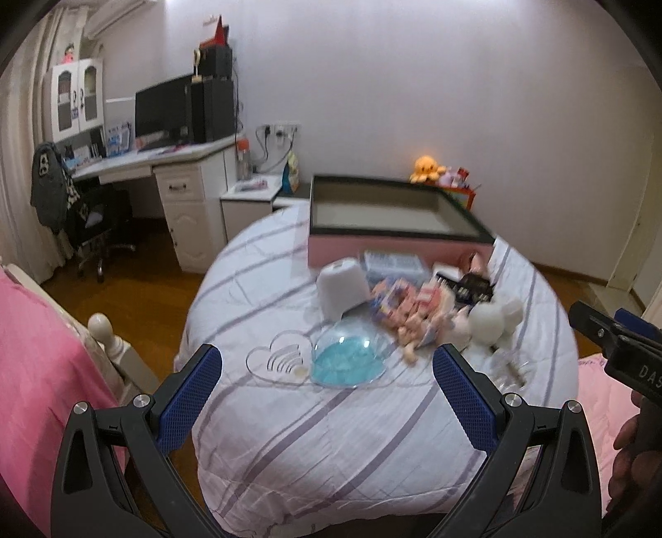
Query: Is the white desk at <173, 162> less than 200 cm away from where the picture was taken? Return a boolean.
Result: True
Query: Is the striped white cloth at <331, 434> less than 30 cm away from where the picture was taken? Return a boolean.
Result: True
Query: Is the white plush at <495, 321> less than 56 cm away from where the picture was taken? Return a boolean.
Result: True
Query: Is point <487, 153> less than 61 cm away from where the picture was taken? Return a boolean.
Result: False
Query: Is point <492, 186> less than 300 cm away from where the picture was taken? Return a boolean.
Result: True
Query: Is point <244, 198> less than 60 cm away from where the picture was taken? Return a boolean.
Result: False
